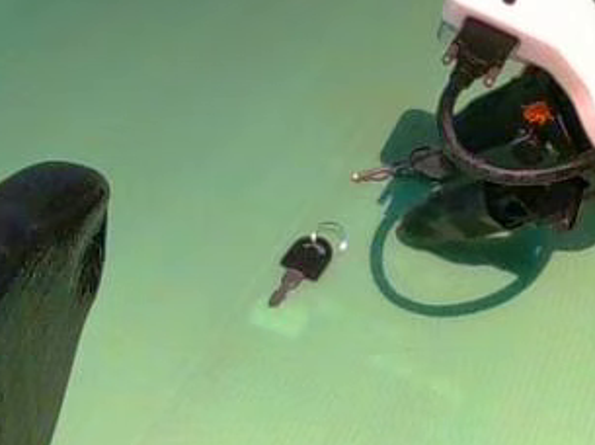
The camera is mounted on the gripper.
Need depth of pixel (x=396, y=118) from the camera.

17.5 inches

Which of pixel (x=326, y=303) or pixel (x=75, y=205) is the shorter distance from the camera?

pixel (x=75, y=205)

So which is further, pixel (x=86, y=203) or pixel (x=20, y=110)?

pixel (x=20, y=110)

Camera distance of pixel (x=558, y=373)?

13.8 inches

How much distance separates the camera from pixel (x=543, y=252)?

15.3 inches

